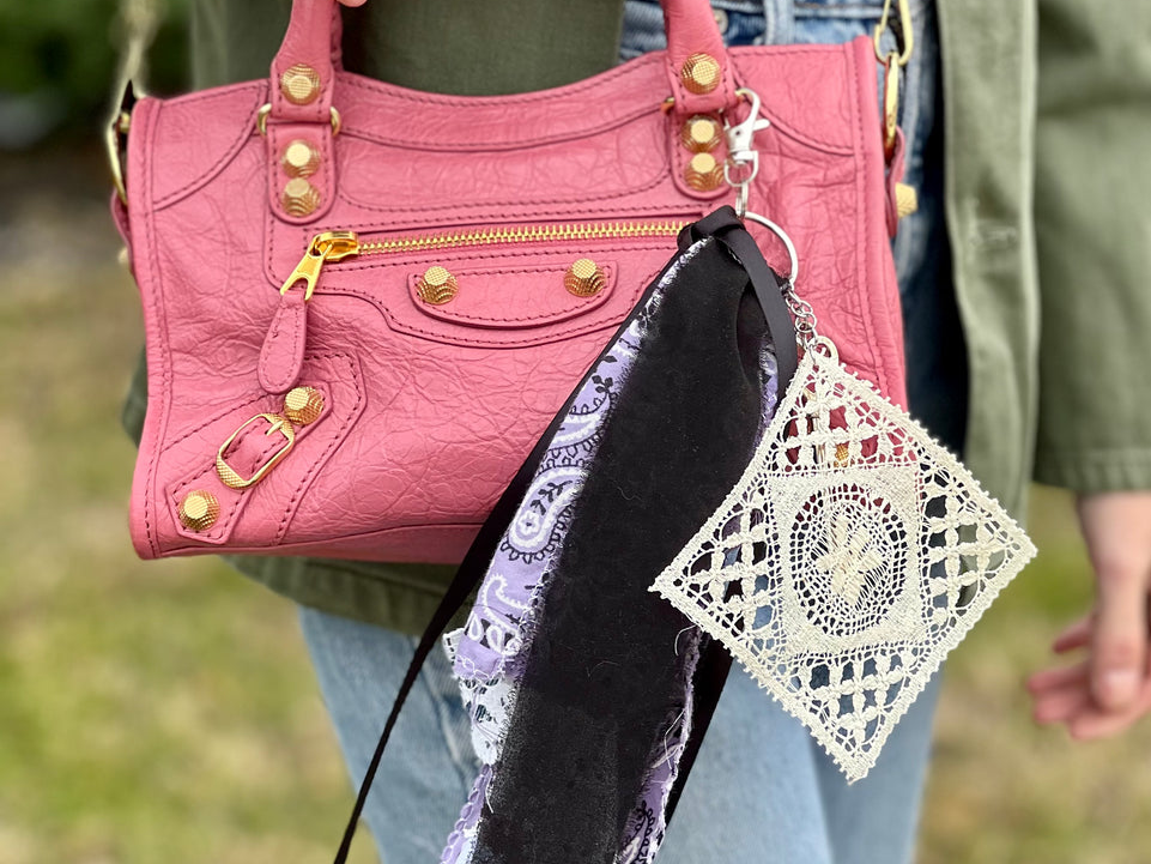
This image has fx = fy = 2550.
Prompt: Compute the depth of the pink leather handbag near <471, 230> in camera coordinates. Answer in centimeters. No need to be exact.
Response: 82 cm

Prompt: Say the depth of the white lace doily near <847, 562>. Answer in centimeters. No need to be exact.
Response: 77 cm

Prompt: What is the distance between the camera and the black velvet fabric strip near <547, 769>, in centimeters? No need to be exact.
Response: 77 cm

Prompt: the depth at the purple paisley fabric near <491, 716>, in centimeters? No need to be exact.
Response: 79 cm

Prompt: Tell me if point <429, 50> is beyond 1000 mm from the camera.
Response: no

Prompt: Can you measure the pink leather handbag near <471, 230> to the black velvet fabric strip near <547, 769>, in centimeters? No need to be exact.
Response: 18 cm

